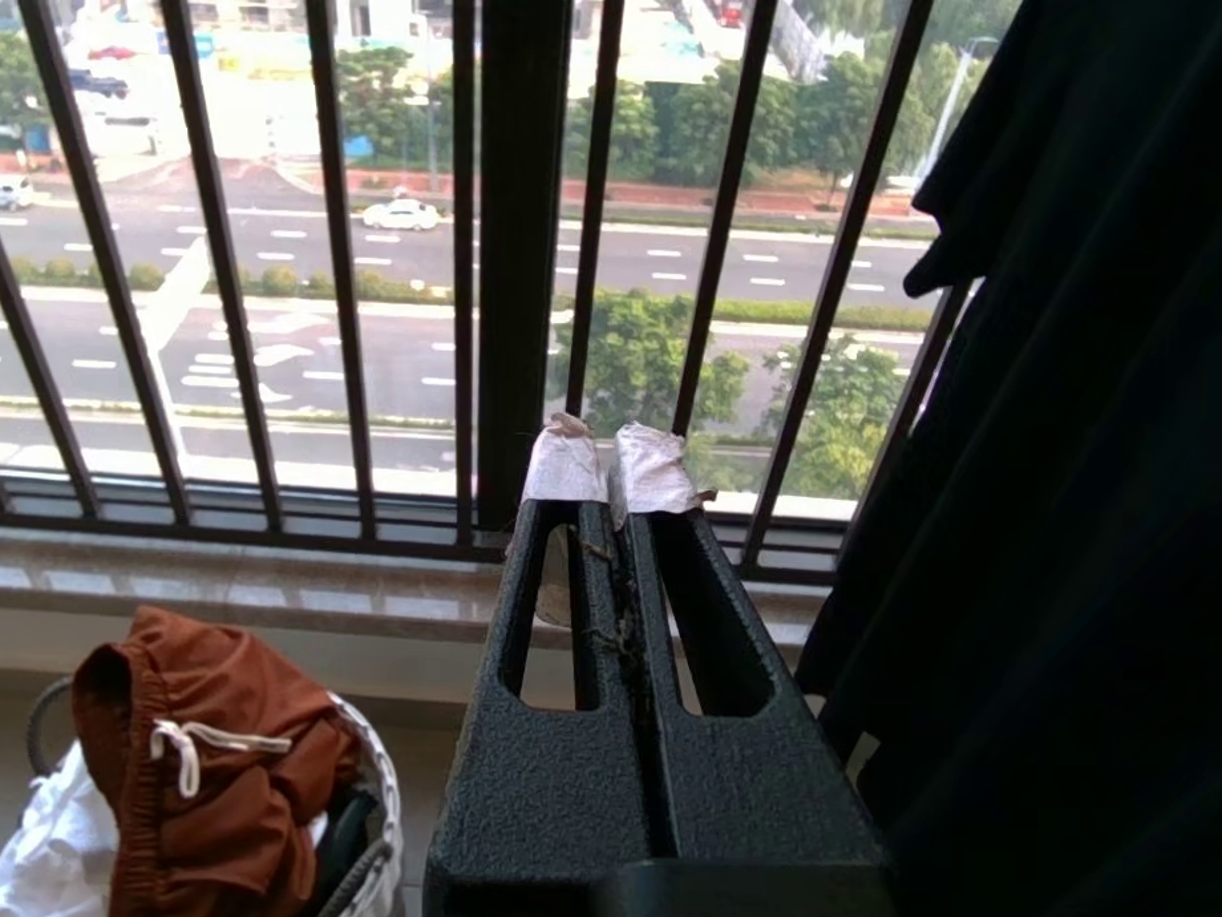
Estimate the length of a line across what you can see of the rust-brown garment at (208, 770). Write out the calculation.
Real span ≈ 24.8 cm
Edges: (89, 770), (356, 770)
Span in the image = 356 - 89 = 267 px
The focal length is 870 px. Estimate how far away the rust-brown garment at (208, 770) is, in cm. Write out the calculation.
Depth = focal length · real span / span in the image = 870 · 24.8 / 267 = 80.8 cm
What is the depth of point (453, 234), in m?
0.91
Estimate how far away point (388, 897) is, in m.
0.84
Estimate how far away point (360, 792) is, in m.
0.89
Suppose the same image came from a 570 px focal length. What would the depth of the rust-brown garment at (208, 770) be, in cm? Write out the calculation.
Depth = focal length · real span / span in the image = 570 · 24.8 / 267 = 52.9 cm
